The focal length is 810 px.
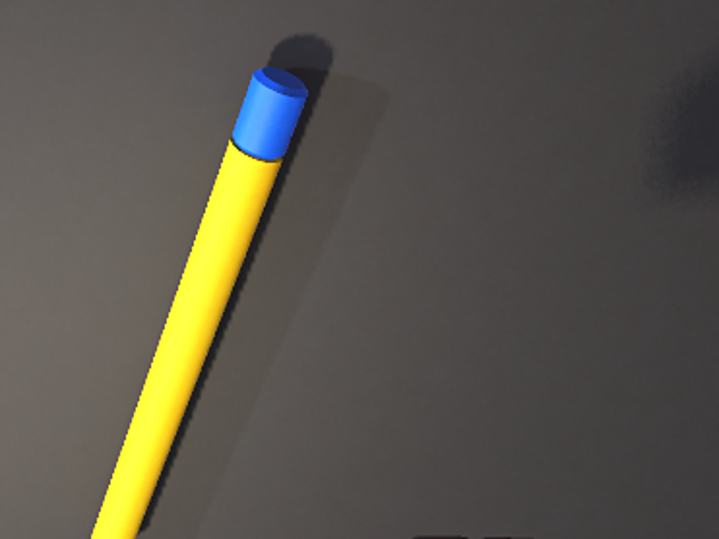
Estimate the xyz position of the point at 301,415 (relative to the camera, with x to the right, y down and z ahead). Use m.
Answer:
(-0.012, 0.031, 0.170)

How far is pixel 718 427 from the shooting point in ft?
0.544

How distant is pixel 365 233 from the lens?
0.148 meters

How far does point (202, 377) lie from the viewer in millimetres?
167

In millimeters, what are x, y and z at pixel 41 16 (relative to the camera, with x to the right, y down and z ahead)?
(-50, -40, 132)

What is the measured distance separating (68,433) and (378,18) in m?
0.109

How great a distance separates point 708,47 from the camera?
127 millimetres

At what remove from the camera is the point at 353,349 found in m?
0.161

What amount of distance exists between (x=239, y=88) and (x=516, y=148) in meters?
0.048

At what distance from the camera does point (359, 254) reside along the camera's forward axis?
0.493ft

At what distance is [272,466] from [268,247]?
5.4 cm

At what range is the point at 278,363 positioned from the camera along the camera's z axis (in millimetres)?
164

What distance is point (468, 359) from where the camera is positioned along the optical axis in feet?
0.527

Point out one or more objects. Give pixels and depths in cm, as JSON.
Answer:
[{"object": "pen", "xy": [198, 305], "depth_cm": 14.7}]
